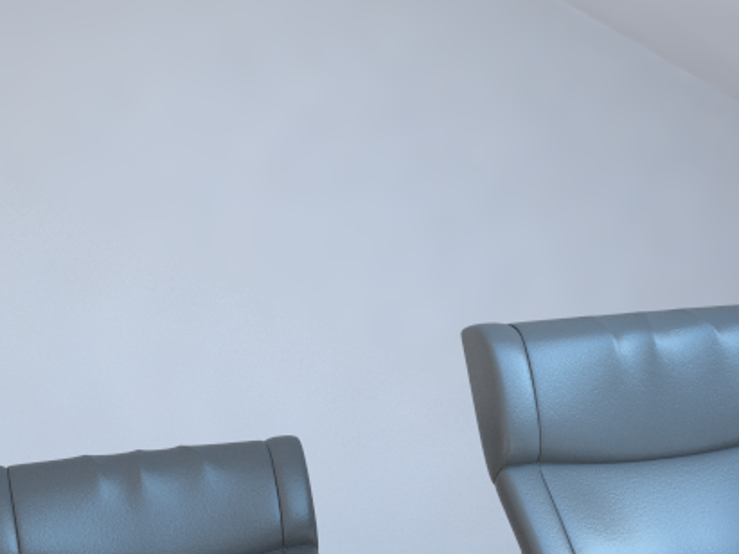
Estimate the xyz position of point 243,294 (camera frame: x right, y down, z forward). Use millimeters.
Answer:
(-415, 61, 5410)

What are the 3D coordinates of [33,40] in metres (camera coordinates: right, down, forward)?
(-1.03, -0.72, 5.19)

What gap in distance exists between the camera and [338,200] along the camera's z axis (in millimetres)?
5470

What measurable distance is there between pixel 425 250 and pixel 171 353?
931 mm

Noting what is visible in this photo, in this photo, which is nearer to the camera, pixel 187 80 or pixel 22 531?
pixel 22 531

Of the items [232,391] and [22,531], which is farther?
[232,391]

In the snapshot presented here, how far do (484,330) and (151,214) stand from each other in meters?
2.35

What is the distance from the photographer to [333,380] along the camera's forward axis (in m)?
5.51

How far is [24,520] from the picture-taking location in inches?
136

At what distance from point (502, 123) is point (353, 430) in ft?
3.89

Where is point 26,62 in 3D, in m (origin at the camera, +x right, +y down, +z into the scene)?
(-1.05, -0.66, 5.19)

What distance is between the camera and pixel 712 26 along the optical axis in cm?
507

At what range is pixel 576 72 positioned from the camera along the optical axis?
5.65 meters

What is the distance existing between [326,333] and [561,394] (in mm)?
2412

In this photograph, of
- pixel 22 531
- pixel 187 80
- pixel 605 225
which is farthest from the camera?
pixel 605 225

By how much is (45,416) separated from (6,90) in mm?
1028

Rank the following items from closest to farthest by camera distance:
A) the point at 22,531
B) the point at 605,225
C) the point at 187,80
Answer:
the point at 22,531, the point at 187,80, the point at 605,225

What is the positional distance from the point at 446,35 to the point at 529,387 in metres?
2.62

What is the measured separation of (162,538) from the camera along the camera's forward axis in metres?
3.53

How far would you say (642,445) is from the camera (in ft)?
10.5

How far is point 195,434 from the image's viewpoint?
5400 millimetres

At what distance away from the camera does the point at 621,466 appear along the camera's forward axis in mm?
3185
